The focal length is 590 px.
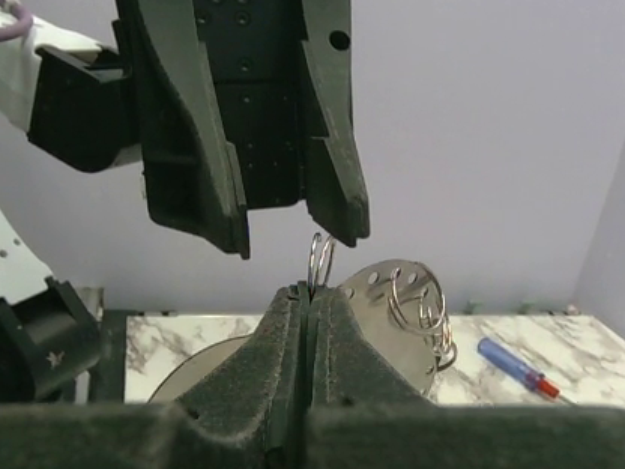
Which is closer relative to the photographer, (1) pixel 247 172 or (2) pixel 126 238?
(1) pixel 247 172

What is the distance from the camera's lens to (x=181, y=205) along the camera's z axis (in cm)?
21.8

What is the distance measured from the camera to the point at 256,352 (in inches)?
3.94

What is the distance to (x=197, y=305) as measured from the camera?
2.639 ft

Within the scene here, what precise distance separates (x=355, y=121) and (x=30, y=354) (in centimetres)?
48.6

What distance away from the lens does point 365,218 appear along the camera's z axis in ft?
0.554

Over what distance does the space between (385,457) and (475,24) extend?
0.803 metres

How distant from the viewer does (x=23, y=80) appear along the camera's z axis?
0.345m

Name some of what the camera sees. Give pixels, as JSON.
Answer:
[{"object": "plate", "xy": [400, 313]}]

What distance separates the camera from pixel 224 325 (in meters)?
0.733

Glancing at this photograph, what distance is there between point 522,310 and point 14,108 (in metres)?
0.821

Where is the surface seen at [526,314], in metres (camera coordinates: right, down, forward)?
(0.347, 0.130, 0.940)

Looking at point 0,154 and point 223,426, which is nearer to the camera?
point 223,426

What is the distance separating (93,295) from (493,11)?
2.055 ft

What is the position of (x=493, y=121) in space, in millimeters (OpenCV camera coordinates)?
(254, -159, 813)

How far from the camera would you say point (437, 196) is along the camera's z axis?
836mm

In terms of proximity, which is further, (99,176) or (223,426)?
(99,176)

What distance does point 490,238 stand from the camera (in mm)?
888
